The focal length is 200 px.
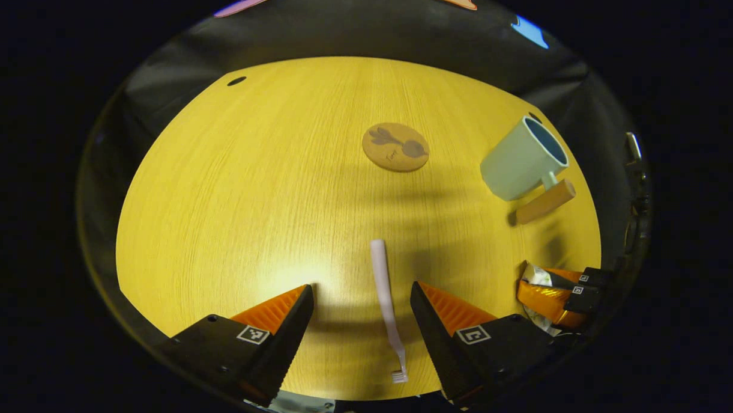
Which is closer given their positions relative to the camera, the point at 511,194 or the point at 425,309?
the point at 425,309

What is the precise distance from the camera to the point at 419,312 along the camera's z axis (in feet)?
0.370

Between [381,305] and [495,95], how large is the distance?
0.612 metres

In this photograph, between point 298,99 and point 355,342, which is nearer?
point 355,342

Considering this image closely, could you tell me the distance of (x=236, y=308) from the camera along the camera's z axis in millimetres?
123

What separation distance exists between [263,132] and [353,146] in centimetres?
12.7

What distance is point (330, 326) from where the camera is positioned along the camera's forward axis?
12.9cm

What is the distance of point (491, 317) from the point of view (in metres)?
0.078

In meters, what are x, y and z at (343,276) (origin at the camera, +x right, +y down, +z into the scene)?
(-0.019, 0.065, 0.149)

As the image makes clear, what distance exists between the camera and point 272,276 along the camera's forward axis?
0.465 ft

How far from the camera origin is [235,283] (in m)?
0.133

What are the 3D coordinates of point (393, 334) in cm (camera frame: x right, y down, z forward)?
(2.3, 12.2, 12.7)

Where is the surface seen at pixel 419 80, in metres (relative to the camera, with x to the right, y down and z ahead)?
(0.114, -0.307, 0.319)

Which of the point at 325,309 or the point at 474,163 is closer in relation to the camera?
the point at 325,309

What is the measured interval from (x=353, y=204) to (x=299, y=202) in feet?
0.167

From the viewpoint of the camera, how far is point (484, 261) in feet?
0.534

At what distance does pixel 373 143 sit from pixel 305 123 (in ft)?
0.324

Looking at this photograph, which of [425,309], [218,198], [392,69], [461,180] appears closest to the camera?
[425,309]

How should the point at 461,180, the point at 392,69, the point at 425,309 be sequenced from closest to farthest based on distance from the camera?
the point at 425,309 < the point at 461,180 < the point at 392,69

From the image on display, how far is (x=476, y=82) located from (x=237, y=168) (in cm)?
64.4

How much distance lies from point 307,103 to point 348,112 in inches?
2.96

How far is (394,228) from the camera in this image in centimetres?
17.1

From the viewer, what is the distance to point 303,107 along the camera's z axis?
24.2 cm
